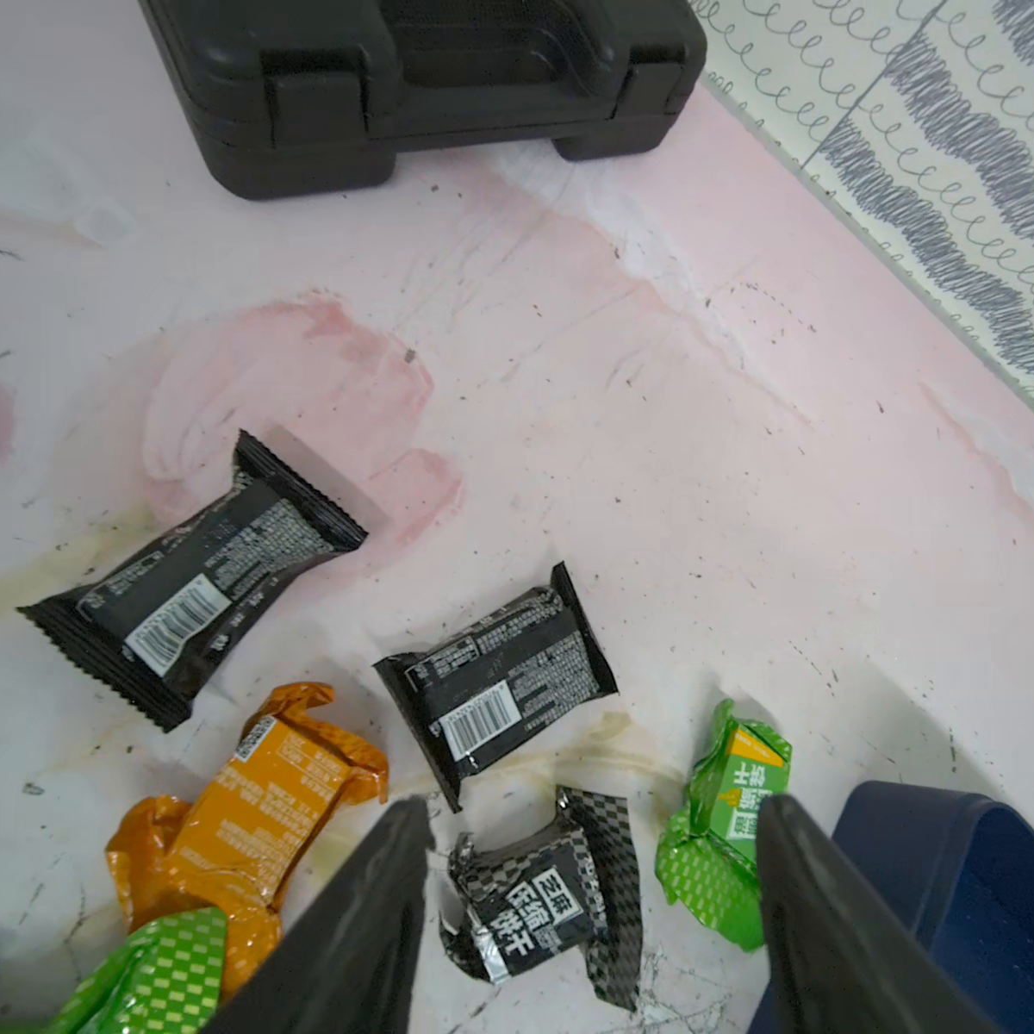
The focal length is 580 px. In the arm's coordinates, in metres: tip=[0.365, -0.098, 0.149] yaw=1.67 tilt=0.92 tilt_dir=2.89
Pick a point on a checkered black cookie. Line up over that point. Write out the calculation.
Checkered black cookie: at (540, 903)
Going straight down, the gripper lands at: (451, 788)
Offset right in the image ~ 0.031 m
Offset up in the image ~ -0.032 m
Image right, in the arm's axes = (cos(yaw), sin(yaw)) = (cos(1.67), sin(1.67)) = (-0.099, 0.995)
Image up, in the arm's axes = (-sin(yaw), cos(yaw)) = (-0.995, -0.099)
Move = offset right * image right + offset up * image up = 0.031 * (-0.099, 0.995) + (-0.032) * (-0.995, -0.099) = (0.029, 0.034) m
Target = tip + move = (0.365, -0.098) + (0.029, 0.034) = (0.394, -0.064) m
Length of the move = sqrt(0.029**2 + 0.034**2) = 0.045 m
Already lined up (within 0.02 m)? 0.045 >= 0.02, so no
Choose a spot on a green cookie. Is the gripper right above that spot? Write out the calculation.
Green cookie: at (727, 833)
Going straight down, the gripper lands at: (451, 788)
Offset right in the image ~ 0.105 m
Offset up in the image ~ -0.017 m
Image right, in the arm's axes = (cos(yaw), sin(yaw)) = (cos(1.67), sin(1.67)) = (-0.099, 0.995)
Image up, in the arm's axes = (-sin(yaw), cos(yaw)) = (-0.995, -0.099)
Move = offset right * image right + offset up * image up = 0.105 * (-0.099, 0.995) + (-0.017) * (-0.995, -0.099) = (0.007, 0.106) m
Target = tip + move = (0.365, -0.098) + (0.007, 0.106) = (0.372, 0.008) m
Length of the move = sqrt(0.007**2 + 0.106**2) = 0.106 m
Lined up (within 0.02 m)? 0.106 >= 0.02, so no
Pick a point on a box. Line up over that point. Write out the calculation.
Box: at (1032, 894)
Going straight down, the gripper lands at: (451, 788)
Offset right in the image ~ 0.265 m
Offset up in the image ~ -0.049 m
Image right, in the arm's axes = (cos(yaw), sin(yaw)) = (cos(1.67), sin(1.67)) = (-0.099, 0.995)
Image up, in the arm's axes = (-sin(yaw), cos(yaw)) = (-0.995, -0.099)
Move = offset right * image right + offset up * image up = 0.265 * (-0.099, 0.995) + (-0.049) * (-0.995, -0.099) = (0.023, 0.269) m
Target = tip + move = (0.365, -0.098) + (0.023, 0.269) = (0.388, 0.171) m
Length of the move = sqrt(0.023**2 + 0.269**2) = 0.270 m
Already lined up (within 0.02 m)? 0.270 >= 0.02, so no
